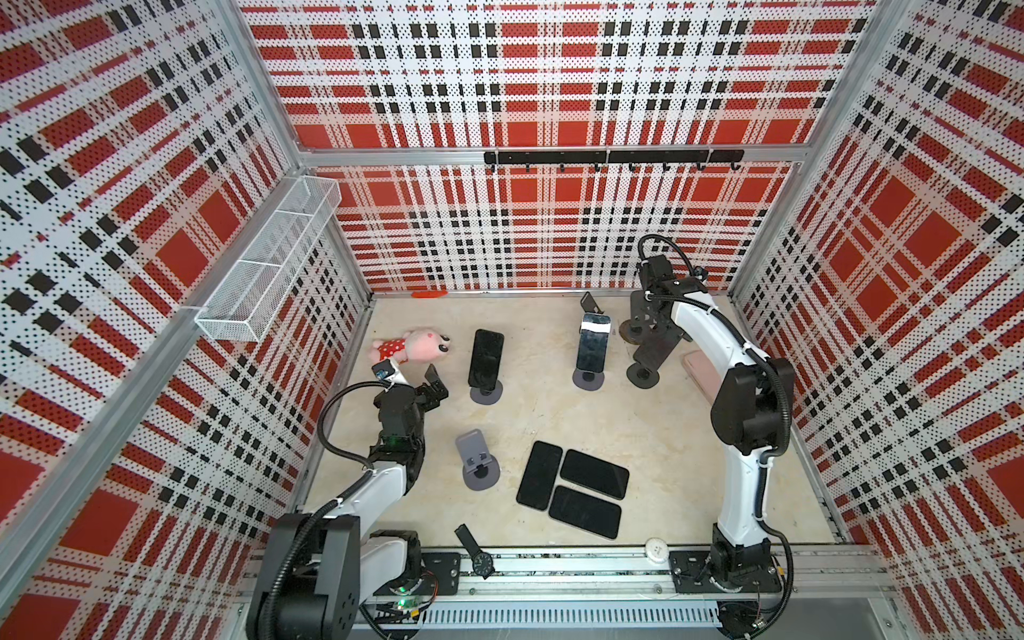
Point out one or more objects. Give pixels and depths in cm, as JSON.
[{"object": "black smartphone on stand", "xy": [599, 516], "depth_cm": 81.9}, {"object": "black phone", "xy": [542, 463], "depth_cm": 88.3}, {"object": "grey stand", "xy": [481, 472], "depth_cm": 87.4}, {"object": "white wire mesh basket", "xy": [242, 306], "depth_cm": 69.3}, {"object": "black hook rail", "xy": [630, 157], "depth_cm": 88.7}, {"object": "white round knob", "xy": [657, 550], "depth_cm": 76.6}]
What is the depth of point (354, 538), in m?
0.440
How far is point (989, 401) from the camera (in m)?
0.574
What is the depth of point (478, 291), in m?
1.280
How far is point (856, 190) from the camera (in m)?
0.808
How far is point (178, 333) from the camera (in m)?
0.594
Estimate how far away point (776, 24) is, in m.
0.738
